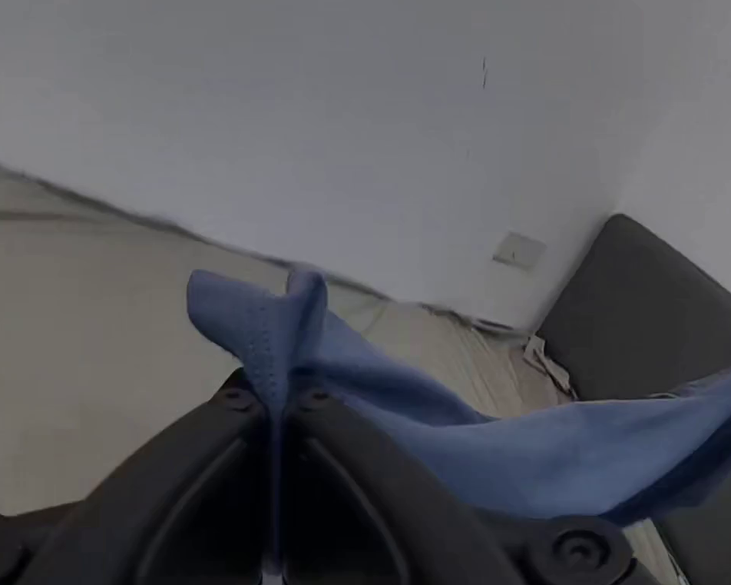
Prompt: Tell me the distance from the viewpoint to the surface at (255,267).
Response: 1033mm from the camera.

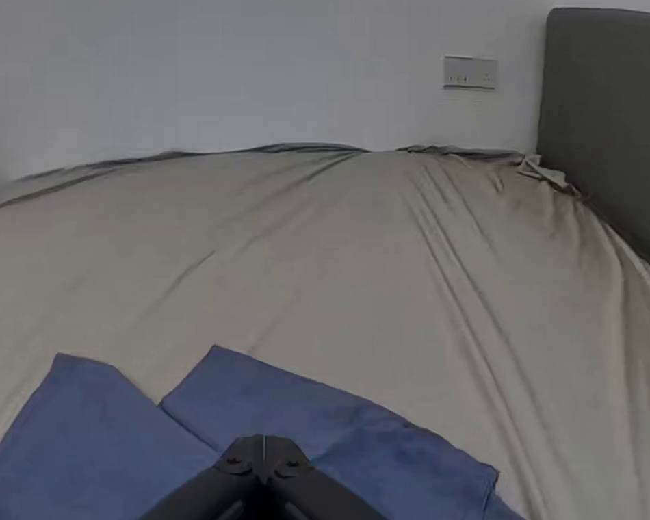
Prompt: Tell me the distance from the viewpoint to the surface at (527,170).
Response: 1025mm from the camera.

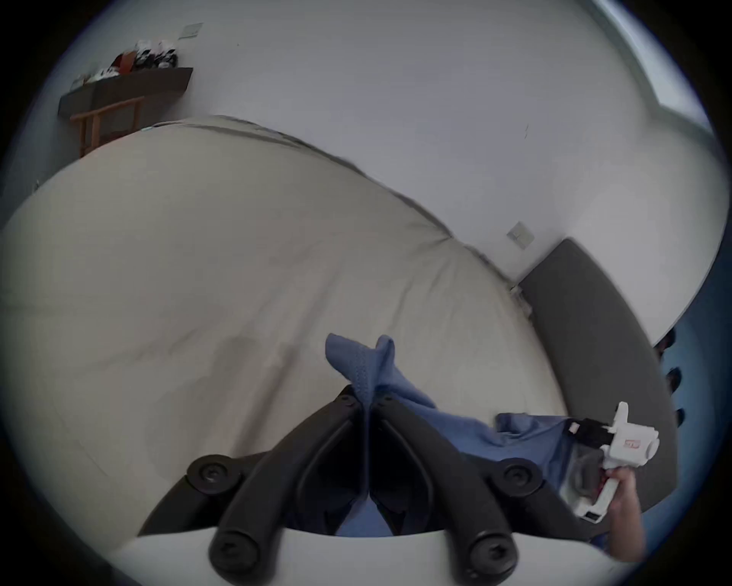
Prompt: Tell me the distance from the viewpoint to the surface at (213,308).
Response: 216mm from the camera.

